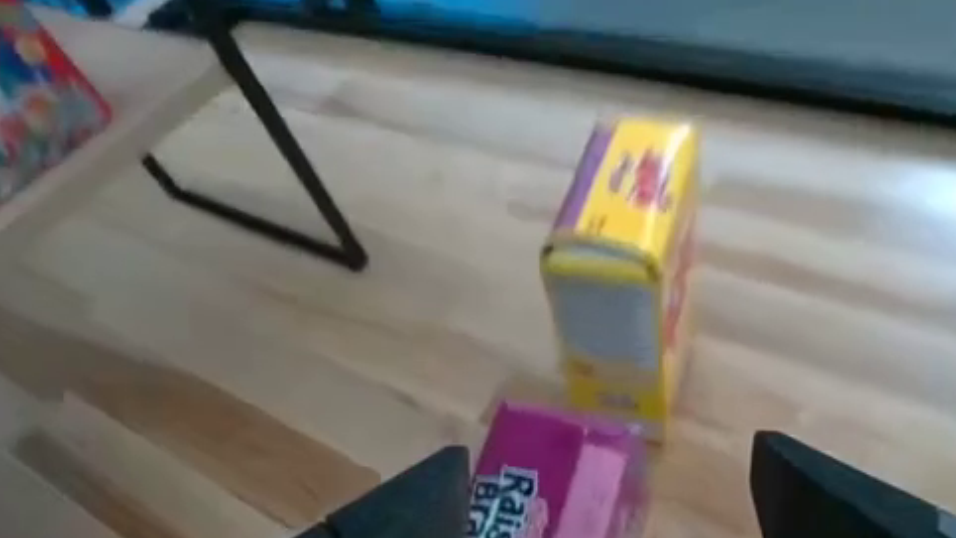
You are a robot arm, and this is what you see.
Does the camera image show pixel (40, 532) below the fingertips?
Yes.

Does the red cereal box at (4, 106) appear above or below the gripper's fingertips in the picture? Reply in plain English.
The red cereal box at (4, 106) appears above the gripper's fingertips in the picture.

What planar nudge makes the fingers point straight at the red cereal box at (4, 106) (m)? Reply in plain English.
That's 0.212m left and 0.057m up.

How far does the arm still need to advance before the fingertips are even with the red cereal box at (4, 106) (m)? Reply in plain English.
Approximately 0.155m.

